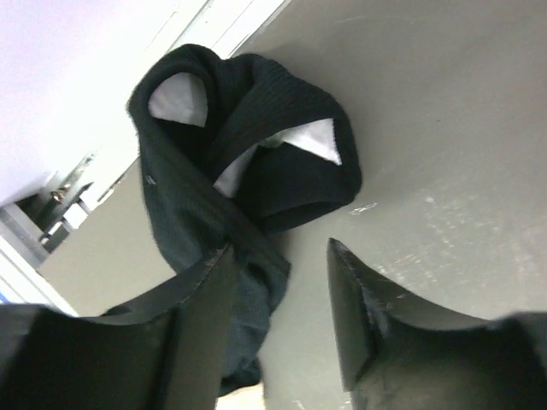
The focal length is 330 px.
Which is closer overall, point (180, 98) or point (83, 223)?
point (180, 98)

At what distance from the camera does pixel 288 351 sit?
0.722ft

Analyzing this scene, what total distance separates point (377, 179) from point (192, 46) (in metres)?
0.10

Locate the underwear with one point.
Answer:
(255,154)

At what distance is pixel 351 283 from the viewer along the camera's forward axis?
9.6 cm

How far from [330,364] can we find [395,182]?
129 millimetres

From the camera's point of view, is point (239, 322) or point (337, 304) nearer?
point (337, 304)

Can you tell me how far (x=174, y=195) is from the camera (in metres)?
0.13

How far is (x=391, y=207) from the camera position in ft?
0.52

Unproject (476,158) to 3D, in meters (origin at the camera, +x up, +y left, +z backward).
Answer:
(0.020, -0.083, -0.138)

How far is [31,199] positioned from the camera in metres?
0.29

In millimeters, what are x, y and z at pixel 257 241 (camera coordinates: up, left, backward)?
(-16, 9, -147)

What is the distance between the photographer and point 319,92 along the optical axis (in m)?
0.13

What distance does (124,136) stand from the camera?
8.78 inches

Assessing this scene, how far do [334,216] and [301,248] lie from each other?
1.09 inches

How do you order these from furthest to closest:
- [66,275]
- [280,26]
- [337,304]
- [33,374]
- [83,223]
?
[66,275]
[83,223]
[280,26]
[337,304]
[33,374]

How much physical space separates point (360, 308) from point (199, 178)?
0.245 feet

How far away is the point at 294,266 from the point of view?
190 mm
